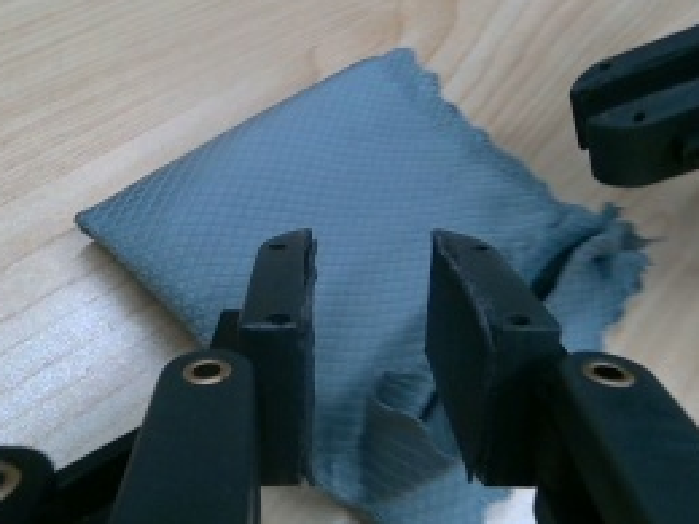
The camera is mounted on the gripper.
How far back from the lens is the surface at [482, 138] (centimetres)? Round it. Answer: 20
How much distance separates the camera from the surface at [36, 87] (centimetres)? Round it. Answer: 17
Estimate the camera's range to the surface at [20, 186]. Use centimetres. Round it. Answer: 15
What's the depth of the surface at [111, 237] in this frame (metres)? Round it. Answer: 0.14
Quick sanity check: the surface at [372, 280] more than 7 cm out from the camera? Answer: Yes
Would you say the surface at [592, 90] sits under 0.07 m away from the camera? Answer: No
